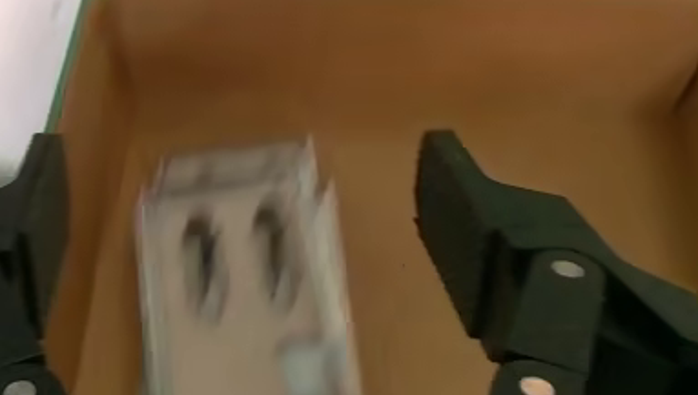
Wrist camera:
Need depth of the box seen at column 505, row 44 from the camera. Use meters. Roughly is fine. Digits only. 0.24
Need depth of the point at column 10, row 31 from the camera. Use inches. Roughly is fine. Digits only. 15
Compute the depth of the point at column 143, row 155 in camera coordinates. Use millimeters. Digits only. 259
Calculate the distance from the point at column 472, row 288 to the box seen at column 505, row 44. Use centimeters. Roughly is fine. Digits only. 12
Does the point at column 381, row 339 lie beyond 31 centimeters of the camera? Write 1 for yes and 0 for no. 0
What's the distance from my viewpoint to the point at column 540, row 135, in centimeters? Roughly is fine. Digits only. 27
